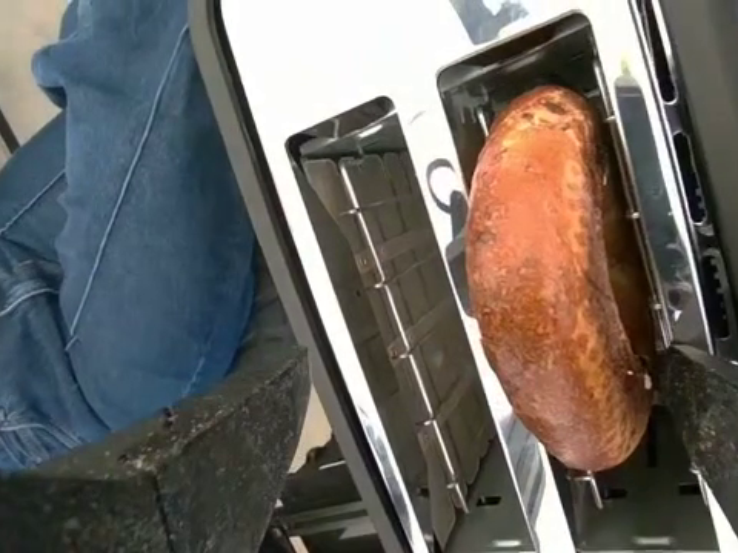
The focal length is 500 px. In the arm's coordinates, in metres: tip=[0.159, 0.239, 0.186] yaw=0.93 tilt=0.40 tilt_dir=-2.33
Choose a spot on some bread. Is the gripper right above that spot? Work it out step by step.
Bread: at (557, 277)
Where the gripper would land: (486, 364)
Offset right in the image ≈ 0.015 m
Offset up in the image ≈ 0.024 m
Image right, in the arm's axes = (cos(yaw), sin(yaw)) = (cos(0.93), sin(0.93)) = (0.598, 0.802)
Image up, in the arm's axes = (-sin(yaw), cos(yaw)) = (-0.802, 0.598)
Move = offset right * image right + offset up * image up = 0.015 * (0.598, 0.802) + 0.024 * (-0.802, 0.598) = (-0.010, 0.026) m
Goal = tip + move = (0.159, 0.239) + (-0.010, 0.026) = (0.149, 0.265) m
Distance to move = sqrt((-0.010)^2 + 0.026^2) = 0.028 m
Lined up (within 0.02 m)? 0.028 >= 0.02, so no
